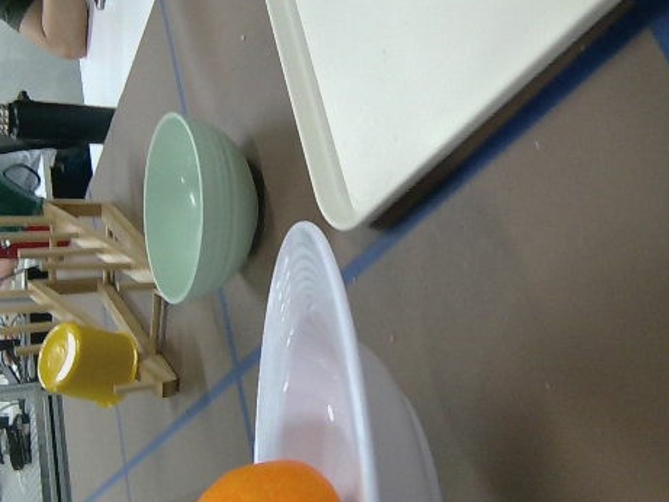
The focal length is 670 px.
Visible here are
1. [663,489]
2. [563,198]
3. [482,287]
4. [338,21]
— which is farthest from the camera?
[338,21]

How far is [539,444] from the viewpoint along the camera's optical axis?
10.55 inches

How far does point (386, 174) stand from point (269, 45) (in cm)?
17.2

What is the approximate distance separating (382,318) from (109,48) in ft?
3.47

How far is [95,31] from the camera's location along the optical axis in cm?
133.5

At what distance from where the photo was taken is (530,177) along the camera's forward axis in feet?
0.88

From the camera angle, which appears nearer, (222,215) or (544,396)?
(544,396)

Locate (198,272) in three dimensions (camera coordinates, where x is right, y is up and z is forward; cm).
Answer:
(-9.0, -1.4, 43.8)

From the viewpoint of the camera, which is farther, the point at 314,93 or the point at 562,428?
the point at 314,93

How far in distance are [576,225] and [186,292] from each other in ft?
0.91

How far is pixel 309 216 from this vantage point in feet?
1.39

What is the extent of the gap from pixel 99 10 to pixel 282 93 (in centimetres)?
101.5

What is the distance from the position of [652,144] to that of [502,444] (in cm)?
13.6

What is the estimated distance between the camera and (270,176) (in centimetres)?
46.5

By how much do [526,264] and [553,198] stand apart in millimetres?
30

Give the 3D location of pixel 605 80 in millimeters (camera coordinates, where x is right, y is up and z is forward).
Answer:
(96, 61, 238)

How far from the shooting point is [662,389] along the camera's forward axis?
0.737 ft

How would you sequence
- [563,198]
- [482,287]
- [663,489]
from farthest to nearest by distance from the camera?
[482,287], [563,198], [663,489]

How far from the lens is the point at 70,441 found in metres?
1.14

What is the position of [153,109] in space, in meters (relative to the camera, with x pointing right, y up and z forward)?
(-0.191, 0.149, 0.695)

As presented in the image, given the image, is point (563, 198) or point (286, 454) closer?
point (563, 198)

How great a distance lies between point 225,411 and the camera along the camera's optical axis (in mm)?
550

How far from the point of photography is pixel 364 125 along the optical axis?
14.18 inches
